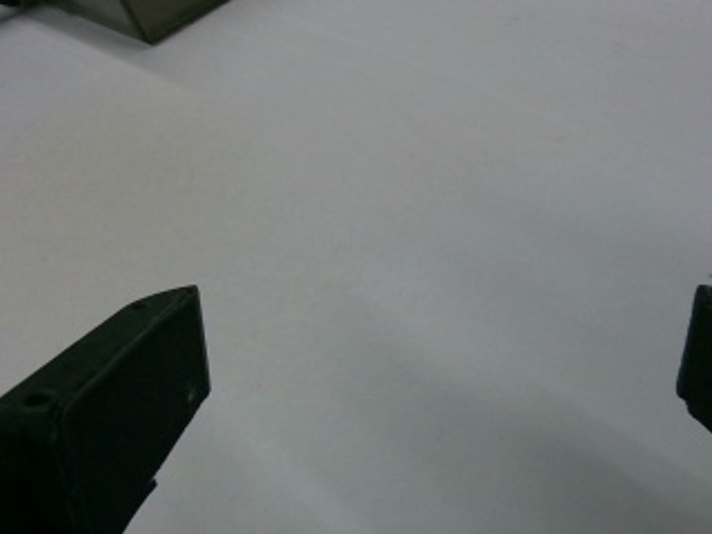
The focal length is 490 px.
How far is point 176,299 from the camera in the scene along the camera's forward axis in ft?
0.280

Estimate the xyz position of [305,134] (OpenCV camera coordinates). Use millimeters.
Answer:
(-22, -60, 221)

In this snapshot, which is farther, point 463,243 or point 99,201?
point 99,201

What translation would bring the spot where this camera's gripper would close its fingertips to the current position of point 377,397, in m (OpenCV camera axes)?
(-0.012, 0.031, 0.028)

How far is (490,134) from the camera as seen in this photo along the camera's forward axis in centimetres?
19.9

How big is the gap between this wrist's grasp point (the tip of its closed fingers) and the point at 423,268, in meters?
0.053

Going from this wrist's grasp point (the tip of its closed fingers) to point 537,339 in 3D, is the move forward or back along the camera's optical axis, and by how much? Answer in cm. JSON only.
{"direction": "forward", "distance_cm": 2.9}

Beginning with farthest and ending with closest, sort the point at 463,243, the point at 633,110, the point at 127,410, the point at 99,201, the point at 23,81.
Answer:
the point at 23,81 → the point at 99,201 → the point at 633,110 → the point at 463,243 → the point at 127,410

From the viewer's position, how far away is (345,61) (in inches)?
9.98

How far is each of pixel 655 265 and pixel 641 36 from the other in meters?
0.143

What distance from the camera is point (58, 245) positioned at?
20.4 centimetres

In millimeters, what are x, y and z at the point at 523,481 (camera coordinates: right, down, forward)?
(42, 54, 118)

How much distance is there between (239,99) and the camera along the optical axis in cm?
24.9

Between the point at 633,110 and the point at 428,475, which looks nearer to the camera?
the point at 428,475

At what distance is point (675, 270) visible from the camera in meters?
0.145

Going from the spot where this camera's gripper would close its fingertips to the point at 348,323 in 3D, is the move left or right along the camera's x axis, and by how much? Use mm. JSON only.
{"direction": "left", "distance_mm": 21}

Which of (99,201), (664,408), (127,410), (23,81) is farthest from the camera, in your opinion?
(23,81)

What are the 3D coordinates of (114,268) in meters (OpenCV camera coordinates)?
(-0.090, 0.000, 0.190)

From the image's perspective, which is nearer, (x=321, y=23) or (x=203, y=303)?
(x=203, y=303)

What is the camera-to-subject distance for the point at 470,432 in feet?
0.419

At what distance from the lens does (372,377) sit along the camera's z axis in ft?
0.470

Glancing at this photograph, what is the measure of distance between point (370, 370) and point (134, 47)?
0.266 metres

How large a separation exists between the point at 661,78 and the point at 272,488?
224 mm

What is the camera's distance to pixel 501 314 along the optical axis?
14.7cm

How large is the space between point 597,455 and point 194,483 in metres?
0.106

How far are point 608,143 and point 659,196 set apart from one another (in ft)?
0.106

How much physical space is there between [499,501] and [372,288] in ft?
0.246
